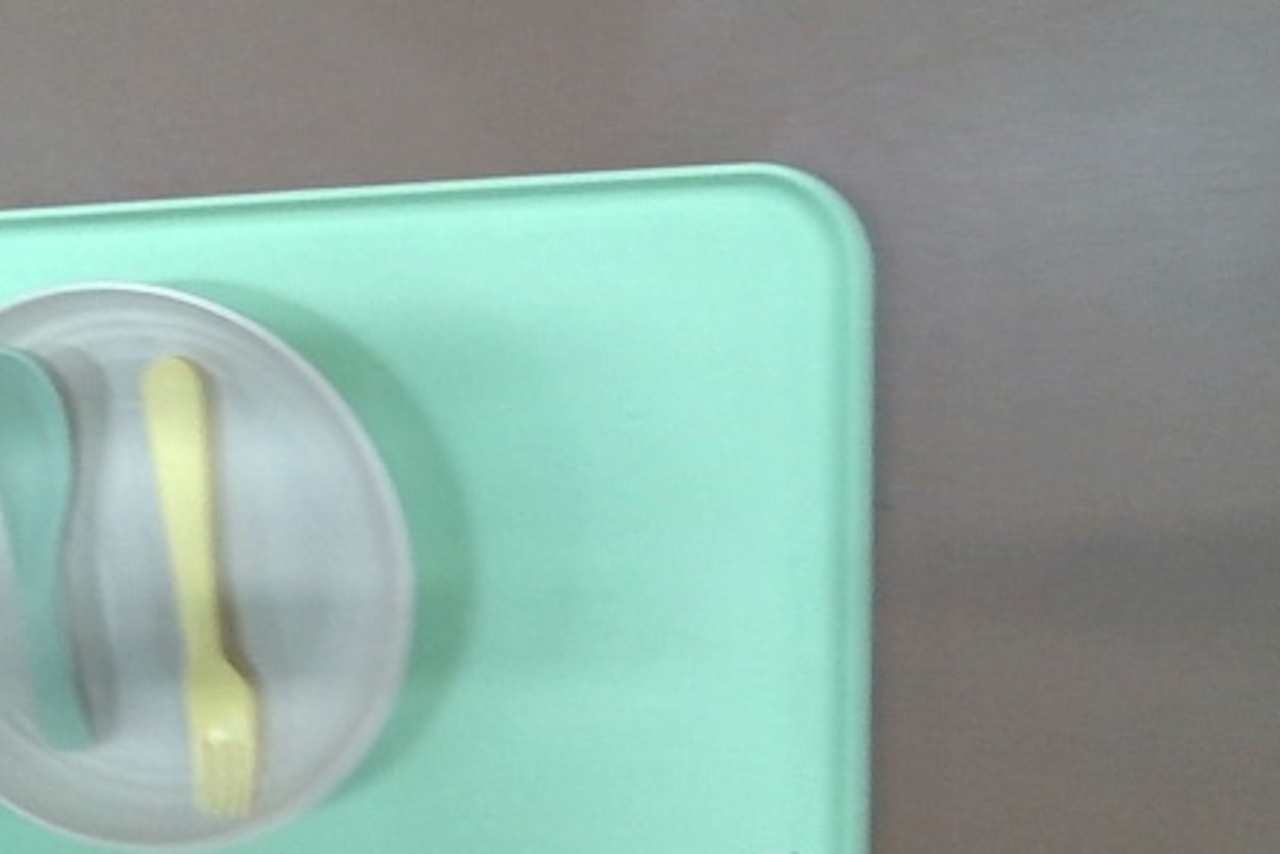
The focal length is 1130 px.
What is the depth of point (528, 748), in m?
0.389
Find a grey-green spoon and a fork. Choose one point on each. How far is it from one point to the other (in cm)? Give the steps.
Grey-green spoon: pixel (15, 415), depth ≈ 37.9 cm
Fork: pixel (221, 699), depth ≈ 39.4 cm
Offset across the image ≈ 11.9 cm
Depth offset = 39.4 − 37.9 = 1.5 cm
Distance = √(offset across the image² + depth offset²) = √(11.9² + 1.5²) = 12.0 cm
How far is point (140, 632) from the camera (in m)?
0.400
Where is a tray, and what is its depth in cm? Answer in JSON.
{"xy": [600, 371], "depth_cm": 36.4}
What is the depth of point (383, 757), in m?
0.398
